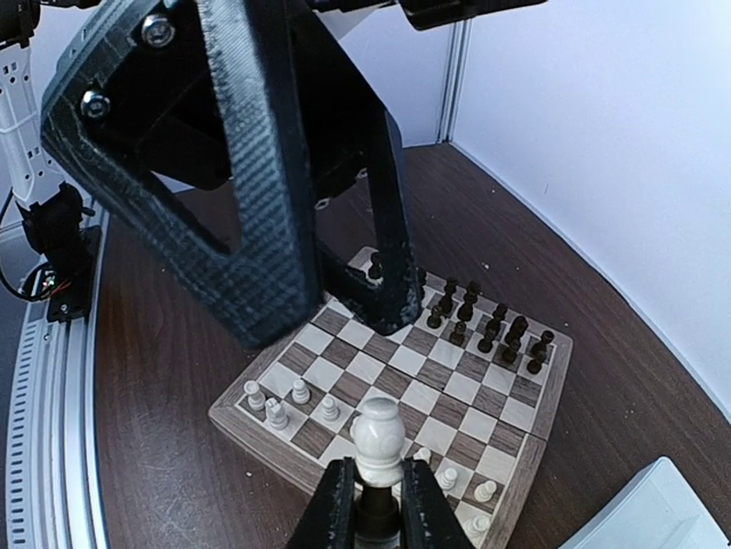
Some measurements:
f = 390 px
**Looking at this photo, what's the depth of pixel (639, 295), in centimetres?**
approx. 49.8 cm

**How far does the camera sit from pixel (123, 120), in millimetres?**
approx. 70 mm

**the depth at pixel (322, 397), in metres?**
approx. 0.346 m

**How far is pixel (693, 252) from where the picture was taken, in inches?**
approx. 15.7 in

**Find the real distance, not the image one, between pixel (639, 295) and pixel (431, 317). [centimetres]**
approx. 35.9 cm

